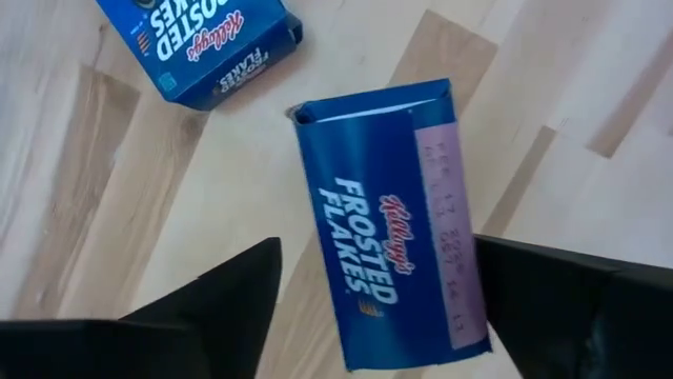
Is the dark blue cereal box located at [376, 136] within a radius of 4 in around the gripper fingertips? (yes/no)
yes
